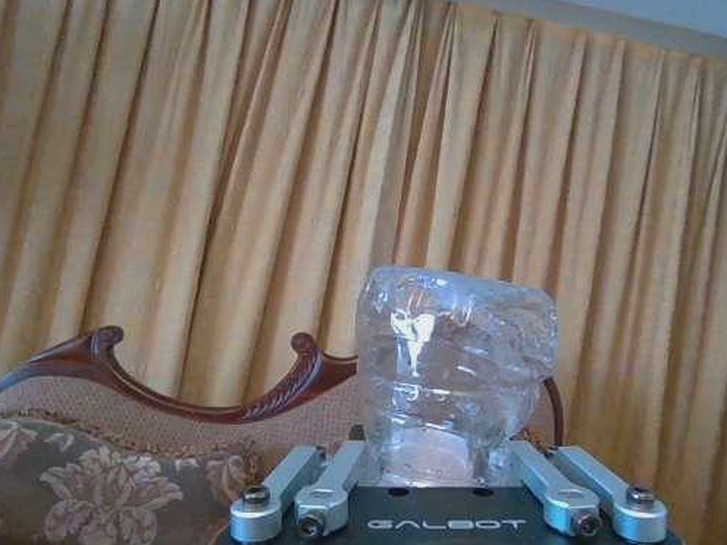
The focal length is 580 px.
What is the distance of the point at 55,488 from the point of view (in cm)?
134.2

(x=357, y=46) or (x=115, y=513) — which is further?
(x=357, y=46)

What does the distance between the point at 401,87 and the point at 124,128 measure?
1075 millimetres

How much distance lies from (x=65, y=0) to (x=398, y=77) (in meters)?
1.299

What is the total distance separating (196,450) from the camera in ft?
4.914

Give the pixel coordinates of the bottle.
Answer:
(451, 373)

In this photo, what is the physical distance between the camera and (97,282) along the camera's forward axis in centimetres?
223.5

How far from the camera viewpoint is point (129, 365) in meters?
2.187

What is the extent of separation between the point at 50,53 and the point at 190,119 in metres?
0.568

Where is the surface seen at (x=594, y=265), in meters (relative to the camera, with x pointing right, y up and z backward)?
(0.925, 0.030, -2.248)

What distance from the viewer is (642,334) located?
225.2 cm

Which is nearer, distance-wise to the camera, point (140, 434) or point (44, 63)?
point (140, 434)

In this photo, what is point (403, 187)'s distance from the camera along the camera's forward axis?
2.300 m

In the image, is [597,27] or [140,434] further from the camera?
[597,27]

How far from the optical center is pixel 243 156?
227.2cm

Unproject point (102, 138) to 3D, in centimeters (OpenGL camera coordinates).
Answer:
(-98.7, 50.5, -226.5)

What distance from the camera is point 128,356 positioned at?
2189mm

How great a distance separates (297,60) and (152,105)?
58.3 cm
